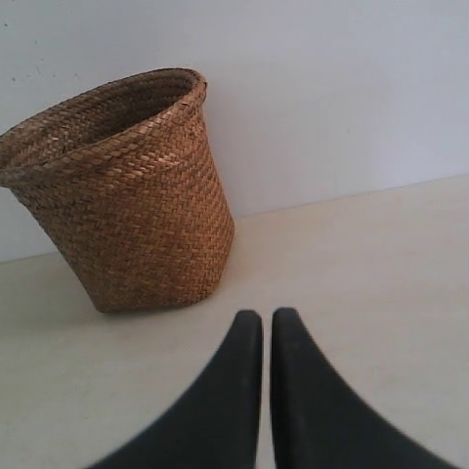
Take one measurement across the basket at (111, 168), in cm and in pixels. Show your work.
True size: about 31.5 cm
Opposite edges: (84, 93), (127, 309)
Size in pixels = sqrt((127 - 84)^2 + (309 - 93)^2) = 220 px
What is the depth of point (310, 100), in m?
0.664
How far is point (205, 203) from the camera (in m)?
0.585
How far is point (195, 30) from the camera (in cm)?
63.1
